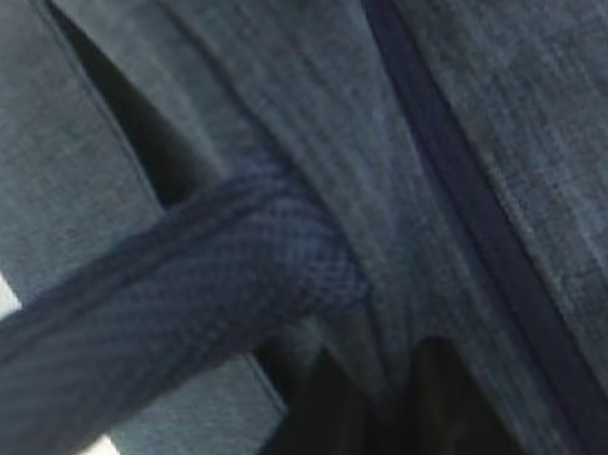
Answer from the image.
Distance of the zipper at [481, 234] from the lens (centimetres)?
approximately 12.0 cm

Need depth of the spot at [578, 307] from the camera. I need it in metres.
approximately 0.123 m

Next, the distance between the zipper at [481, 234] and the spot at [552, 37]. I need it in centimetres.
approximately 2.8 cm

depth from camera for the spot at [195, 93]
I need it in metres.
approximately 0.108 m

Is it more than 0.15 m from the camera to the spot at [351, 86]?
no

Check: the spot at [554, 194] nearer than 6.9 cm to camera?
no

